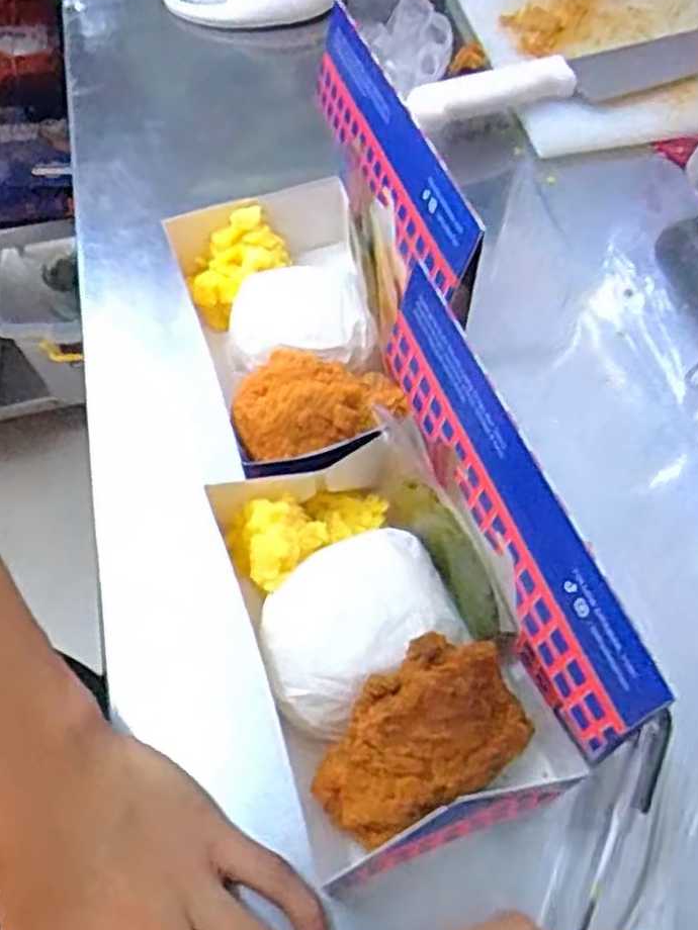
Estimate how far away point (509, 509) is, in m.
0.260
